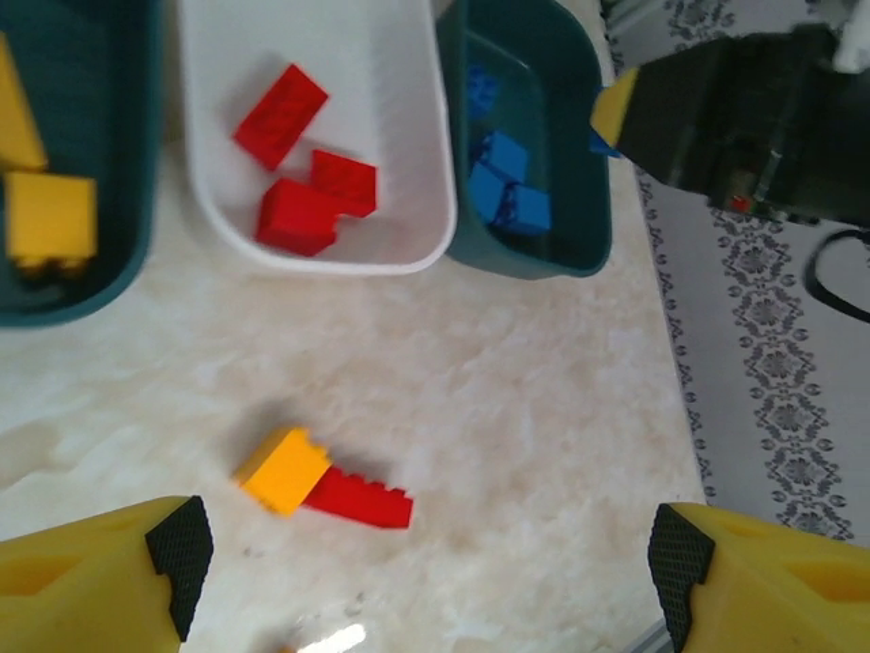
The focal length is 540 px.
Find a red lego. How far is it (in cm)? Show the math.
Location: (360, 499)
Edges: (354, 521), (367, 480)
Size in pixels = √((367 − 354)² + (521 − 480)²) = 43 px
Real size ≈ 2.5 cm
Distance from the camera = focal length × real size ÷ size in pixels = 540 × 2.5 ÷ 43 = 31.4 cm
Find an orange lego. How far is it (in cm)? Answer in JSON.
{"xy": [283, 470], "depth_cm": 29.3}
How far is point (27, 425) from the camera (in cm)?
25.5
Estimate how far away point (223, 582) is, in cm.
29.5
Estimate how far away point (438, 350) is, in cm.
40.7
